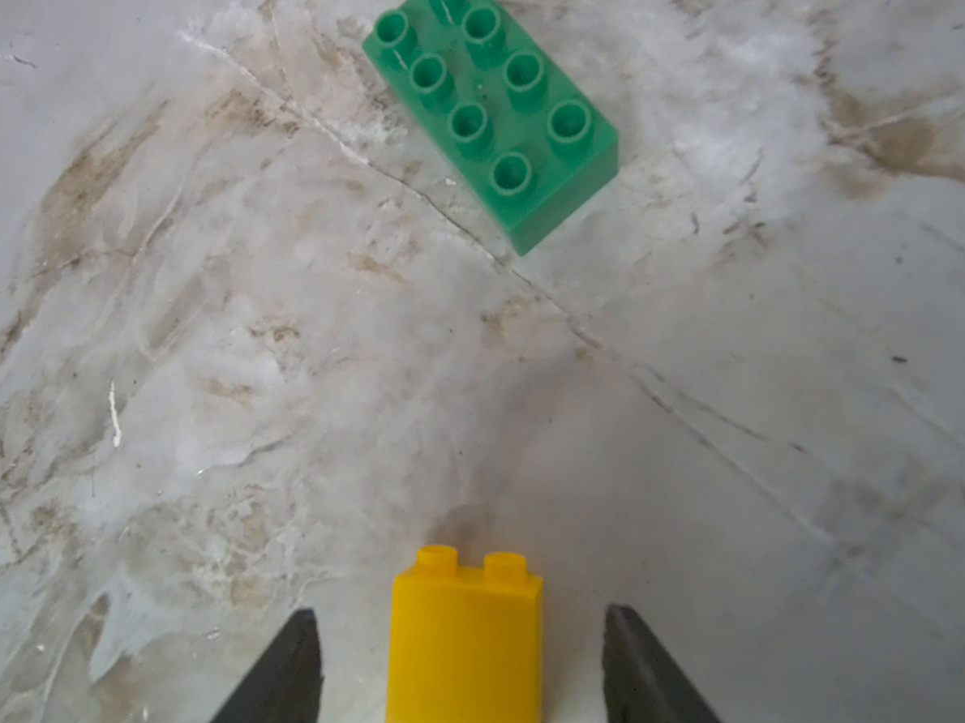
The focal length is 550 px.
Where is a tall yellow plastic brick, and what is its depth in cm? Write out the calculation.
Pixel: (462, 720)
Opposite edges: (388, 674), (540, 682)
Span in pixels = √((540 - 388)² + (682 - 674)²) = 152 px
Actual span ≈ 3.2 cm
Depth = focal length · actual span / span in pixels = 550 · 3.2 / 152 = 11.6 cm
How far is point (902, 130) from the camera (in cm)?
12.2
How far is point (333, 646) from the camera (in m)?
0.137
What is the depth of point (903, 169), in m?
0.121
